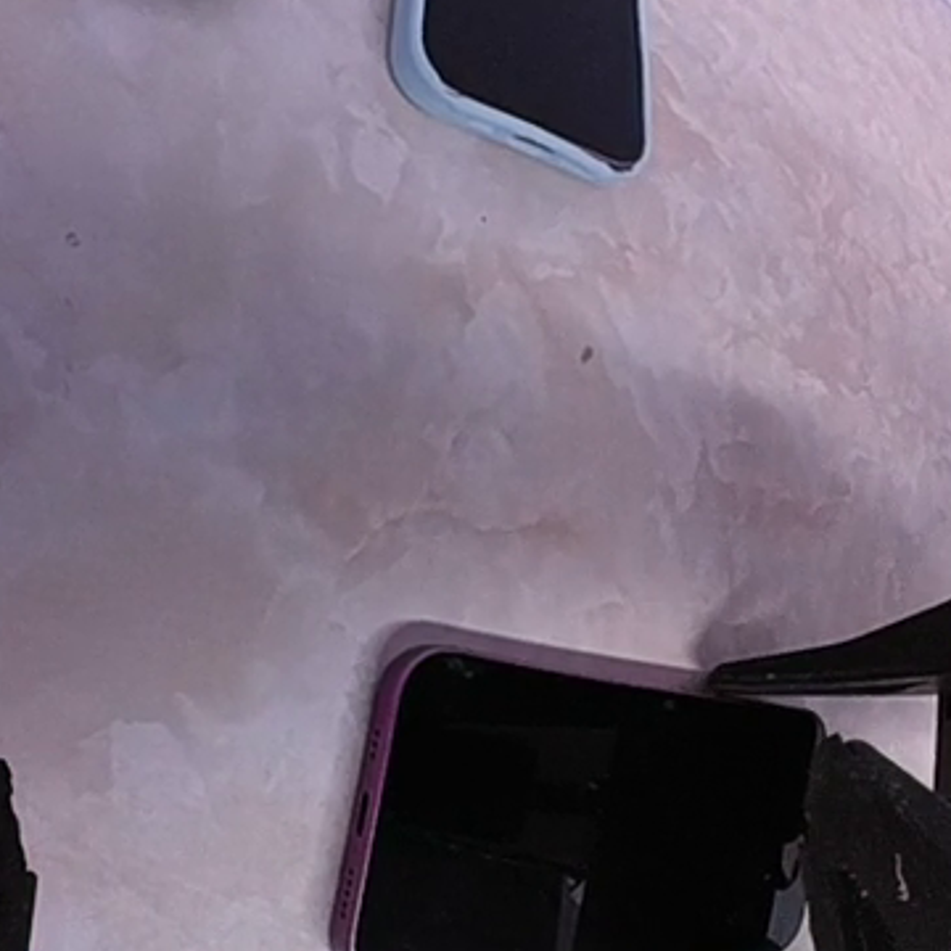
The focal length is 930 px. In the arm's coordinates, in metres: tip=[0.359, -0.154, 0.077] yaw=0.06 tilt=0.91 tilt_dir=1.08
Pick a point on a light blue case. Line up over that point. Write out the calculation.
Light blue case: at (418, 80)
Where the gripper would land: (188, 742)
Error right in the picture ≈ 0.045 m
Error up in the picture ≈ 0.138 m
Picture right, in the arm's axes = (cos(yaw), sin(yaw)) = (cos(0.06), sin(0.06)) = (0.998, 0.060)
Picture up, in the arm's axes = (-sin(yaw), cos(yaw)) = (-0.060, 0.998)
Move = error right × picture right + error up × picture up = 0.045 × (0.998, 0.060) + 0.138 × (-0.060, 0.998) = (0.037, 0.140) m
Goal = tip + move = (0.359, -0.154) + (0.037, 0.140) = (0.396, -0.014) m
Length of the move = √(0.037² + 0.140²) = 0.145 m
Lined up to begin with (within 0.02 m)? 0.145 ≥ 0.02, so no
